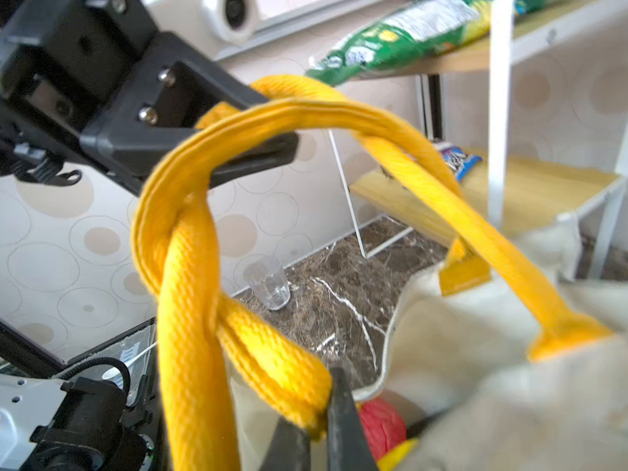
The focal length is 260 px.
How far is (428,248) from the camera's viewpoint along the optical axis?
0.53 meters

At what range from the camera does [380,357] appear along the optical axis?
1.275 ft

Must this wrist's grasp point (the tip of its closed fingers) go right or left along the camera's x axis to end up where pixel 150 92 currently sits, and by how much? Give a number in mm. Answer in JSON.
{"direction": "left", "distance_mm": 74}

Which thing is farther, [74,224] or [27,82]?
[74,224]

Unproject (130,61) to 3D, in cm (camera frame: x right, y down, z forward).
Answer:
(-8.5, -7.6, 12.3)

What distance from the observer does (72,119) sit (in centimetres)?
11.2

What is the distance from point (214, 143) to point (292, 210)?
56.4 cm

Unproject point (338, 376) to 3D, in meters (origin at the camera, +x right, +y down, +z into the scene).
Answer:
(0.007, 0.038, 0.076)

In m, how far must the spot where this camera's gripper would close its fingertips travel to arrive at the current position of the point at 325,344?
0.36

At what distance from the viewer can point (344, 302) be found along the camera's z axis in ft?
1.61

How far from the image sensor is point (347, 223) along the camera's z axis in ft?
2.35

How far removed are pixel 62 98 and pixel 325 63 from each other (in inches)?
8.67

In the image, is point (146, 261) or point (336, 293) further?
point (336, 293)

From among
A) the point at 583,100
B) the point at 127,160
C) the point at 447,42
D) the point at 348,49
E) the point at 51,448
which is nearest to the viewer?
the point at 127,160

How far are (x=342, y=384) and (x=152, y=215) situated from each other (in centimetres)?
7.2

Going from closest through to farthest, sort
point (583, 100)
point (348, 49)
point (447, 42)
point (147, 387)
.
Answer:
point (447, 42), point (348, 49), point (583, 100), point (147, 387)

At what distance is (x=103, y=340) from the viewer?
0.61 meters

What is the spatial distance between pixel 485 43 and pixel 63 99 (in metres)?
0.26

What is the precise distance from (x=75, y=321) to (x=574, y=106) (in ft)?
3.27

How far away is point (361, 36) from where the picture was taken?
0.720ft

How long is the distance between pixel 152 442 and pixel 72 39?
0.47m

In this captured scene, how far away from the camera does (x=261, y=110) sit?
0.285 feet

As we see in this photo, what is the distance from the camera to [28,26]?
0.10 meters

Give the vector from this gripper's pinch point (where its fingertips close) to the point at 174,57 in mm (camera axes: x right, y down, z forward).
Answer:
(-66, -128, 30)

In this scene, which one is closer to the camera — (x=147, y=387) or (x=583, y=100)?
(x=583, y=100)

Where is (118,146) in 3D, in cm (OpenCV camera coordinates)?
(-8.0, -3.4, 11.0)

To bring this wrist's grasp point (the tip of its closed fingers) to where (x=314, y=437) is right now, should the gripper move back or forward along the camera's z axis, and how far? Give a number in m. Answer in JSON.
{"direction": "back", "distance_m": 0.030}
